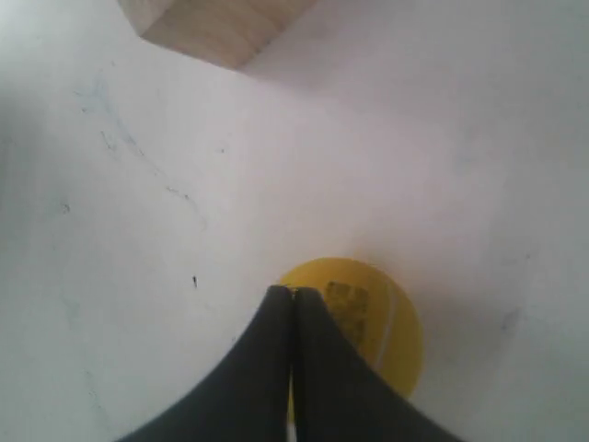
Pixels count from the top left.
**Question:** Which is nearest the camera out of the point at (454, 107) and the point at (279, 95)?
**Answer:** the point at (454, 107)

**Question:** Quick one: the point at (295, 111) or the point at (526, 55), which is farther out from the camera?
**Answer:** the point at (295, 111)

**Question:** From this vantage point, how far off is the point at (413, 246) (m)?
**Answer:** 0.181 m

**Question:** Please report the distance between the lens and the point at (409, 260). Give it in m.
**Answer:** 0.182 m

**Question:** What's the depth of the point at (395, 250) in this frame (m)?
**Answer:** 0.185 m

